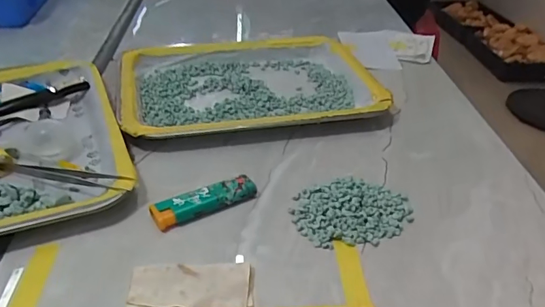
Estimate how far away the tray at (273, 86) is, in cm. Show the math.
Opposite edges: (120, 111), (390, 91)
True span ≈ 29.7 cm
Span in pixels = √((390 − 120)² + (111 − 91)²) = 271 px
Focal length ≈ 480 px
Distance from the camera = focal length × true span ÷ span in pixels = 480 × 29.7 ÷ 271 = 52.6 cm
